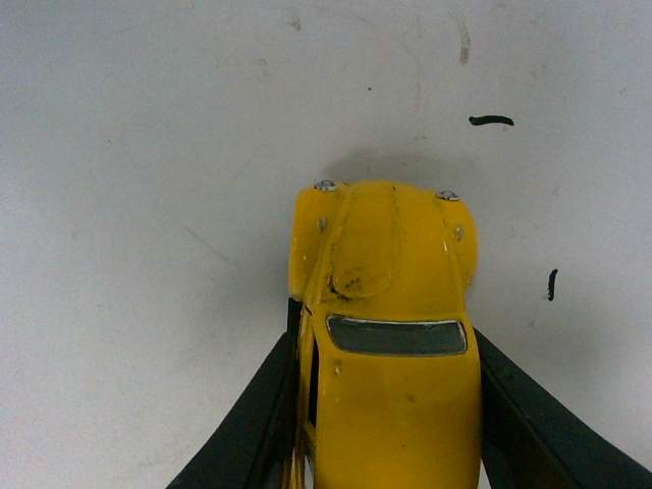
| pixel of the toy | (392, 336) |
| depth to point (397, 23) | 119 millimeters |
| 3D distance between point (305, 59) and point (609, 381) | 135 millimeters |
